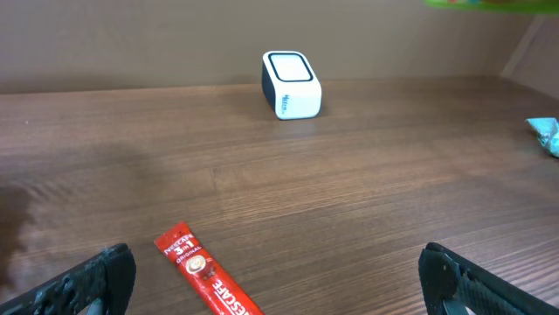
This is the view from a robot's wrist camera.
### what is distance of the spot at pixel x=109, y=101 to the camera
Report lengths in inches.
About 19.9 in from the camera.

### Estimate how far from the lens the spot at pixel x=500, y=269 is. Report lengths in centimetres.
About 30.1 cm.

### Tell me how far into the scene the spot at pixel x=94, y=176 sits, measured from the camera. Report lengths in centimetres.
That's 35.1 cm.

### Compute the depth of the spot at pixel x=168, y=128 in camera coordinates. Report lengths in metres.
Depth: 0.455 m.

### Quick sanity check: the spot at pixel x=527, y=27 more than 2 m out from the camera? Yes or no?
No

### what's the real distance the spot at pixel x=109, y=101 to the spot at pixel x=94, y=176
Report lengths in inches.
I'd say 8.4 in.

